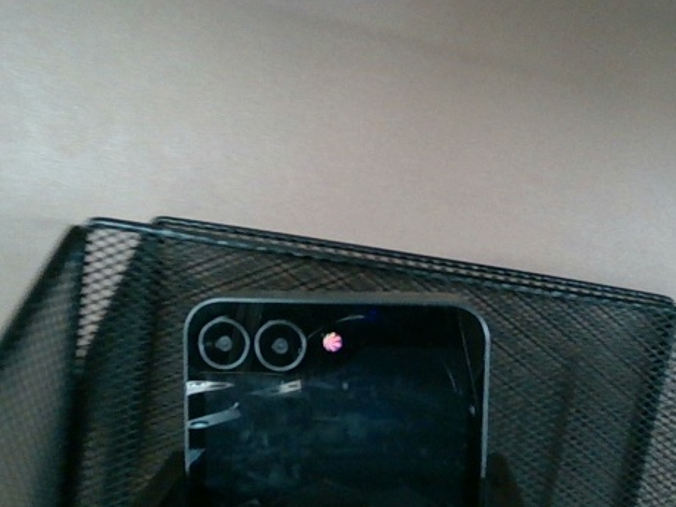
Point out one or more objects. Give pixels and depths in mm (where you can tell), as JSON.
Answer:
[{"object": "black wire-mesh basket", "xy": [582, 356]}, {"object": "black phone", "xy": [334, 400], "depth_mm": 140}]

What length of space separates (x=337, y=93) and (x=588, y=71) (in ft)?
0.38

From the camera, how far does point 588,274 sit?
10.18 inches

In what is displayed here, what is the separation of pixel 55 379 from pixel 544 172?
0.21 meters

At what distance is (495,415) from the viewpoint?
0.26 meters

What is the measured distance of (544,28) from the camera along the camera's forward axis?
25.2 cm

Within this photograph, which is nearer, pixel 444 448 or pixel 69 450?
pixel 444 448

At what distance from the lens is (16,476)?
0.512 feet

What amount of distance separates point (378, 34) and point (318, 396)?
17.1 centimetres

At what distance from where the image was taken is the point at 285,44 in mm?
247

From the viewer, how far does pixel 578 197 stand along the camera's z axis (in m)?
0.26

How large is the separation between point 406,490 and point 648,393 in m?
0.18

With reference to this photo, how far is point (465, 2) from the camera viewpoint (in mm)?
250

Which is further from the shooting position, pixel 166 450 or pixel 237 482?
pixel 166 450

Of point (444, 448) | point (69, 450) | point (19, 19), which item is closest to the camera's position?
point (444, 448)

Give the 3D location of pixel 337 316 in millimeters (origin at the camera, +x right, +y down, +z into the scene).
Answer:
(0, 16, 141)

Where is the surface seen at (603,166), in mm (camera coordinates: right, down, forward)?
(123, -40, 256)

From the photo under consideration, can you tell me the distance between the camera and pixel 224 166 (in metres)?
0.25
